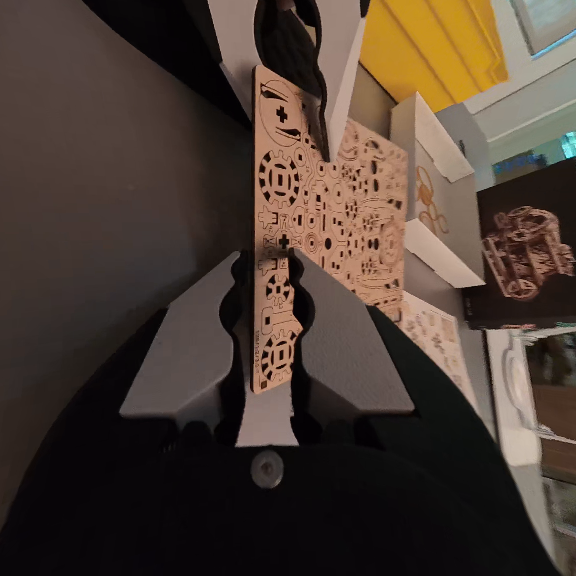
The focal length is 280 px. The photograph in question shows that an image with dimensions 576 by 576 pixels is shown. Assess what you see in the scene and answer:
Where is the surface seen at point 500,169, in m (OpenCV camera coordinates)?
(2.319, -1.326, 3.153)

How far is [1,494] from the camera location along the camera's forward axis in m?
0.093

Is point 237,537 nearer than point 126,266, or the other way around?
point 237,537

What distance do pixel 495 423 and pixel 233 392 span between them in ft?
1.479

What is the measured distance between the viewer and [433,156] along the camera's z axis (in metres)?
0.410

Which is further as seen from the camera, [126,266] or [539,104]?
[539,104]

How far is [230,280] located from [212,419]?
2.00 inches

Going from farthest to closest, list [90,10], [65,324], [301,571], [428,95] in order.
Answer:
1. [428,95]
2. [90,10]
3. [65,324]
4. [301,571]

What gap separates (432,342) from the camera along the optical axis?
0.986 ft

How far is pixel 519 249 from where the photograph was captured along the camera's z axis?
14.18 inches

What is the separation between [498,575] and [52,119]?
195 mm

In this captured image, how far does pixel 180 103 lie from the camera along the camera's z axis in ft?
0.525

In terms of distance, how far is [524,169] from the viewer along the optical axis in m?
3.034

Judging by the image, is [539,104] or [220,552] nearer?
[220,552]

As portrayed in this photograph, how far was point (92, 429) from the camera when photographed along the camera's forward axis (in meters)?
0.059

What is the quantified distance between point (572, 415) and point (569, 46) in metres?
2.855

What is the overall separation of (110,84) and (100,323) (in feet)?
0.407

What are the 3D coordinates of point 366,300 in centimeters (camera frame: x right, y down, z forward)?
(5.8, 0.8, 21.3)

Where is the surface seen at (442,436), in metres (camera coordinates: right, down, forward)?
(0.032, 0.031, 0.062)

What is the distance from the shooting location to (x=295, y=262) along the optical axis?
0.400ft

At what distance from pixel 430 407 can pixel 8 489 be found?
0.140 meters

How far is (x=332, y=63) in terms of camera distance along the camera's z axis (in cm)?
13.2

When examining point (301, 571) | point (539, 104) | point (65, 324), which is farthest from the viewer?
point (539, 104)
